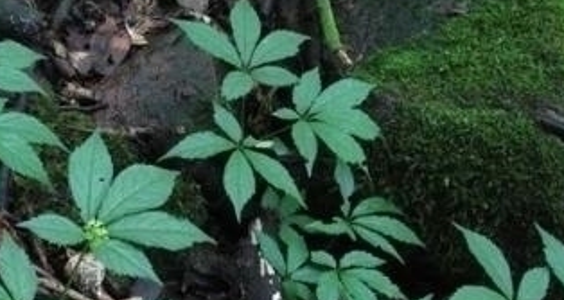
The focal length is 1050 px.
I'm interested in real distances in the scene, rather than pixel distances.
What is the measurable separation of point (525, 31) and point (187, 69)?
1136mm

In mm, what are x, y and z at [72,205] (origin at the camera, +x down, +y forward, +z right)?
(156, 2902, -586)

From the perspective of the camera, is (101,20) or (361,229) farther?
(101,20)

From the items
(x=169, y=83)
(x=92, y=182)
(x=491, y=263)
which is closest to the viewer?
(x=92, y=182)

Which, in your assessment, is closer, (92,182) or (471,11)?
(92,182)

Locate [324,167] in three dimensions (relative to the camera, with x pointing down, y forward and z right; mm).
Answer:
(55, 3226, 127)

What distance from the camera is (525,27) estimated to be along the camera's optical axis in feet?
11.9

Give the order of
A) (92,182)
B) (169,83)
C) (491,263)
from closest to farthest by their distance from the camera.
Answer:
1. (92,182)
2. (491,263)
3. (169,83)

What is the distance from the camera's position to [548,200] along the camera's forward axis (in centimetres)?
328

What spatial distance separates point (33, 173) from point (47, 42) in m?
1.05

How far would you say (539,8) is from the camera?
368cm

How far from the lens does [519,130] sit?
129 inches

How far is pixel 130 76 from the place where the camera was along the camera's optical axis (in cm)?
336

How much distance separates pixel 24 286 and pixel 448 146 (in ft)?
5.42

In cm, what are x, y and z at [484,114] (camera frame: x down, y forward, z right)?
(-11, 329, 61)

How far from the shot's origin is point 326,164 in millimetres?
3221

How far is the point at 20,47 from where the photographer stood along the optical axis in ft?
8.20

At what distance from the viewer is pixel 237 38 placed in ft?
9.43

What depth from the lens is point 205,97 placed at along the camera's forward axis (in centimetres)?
331

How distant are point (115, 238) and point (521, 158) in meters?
1.54

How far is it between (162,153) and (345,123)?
64 cm

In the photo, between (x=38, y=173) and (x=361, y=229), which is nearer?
(x=38, y=173)

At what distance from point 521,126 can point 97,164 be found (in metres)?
1.56
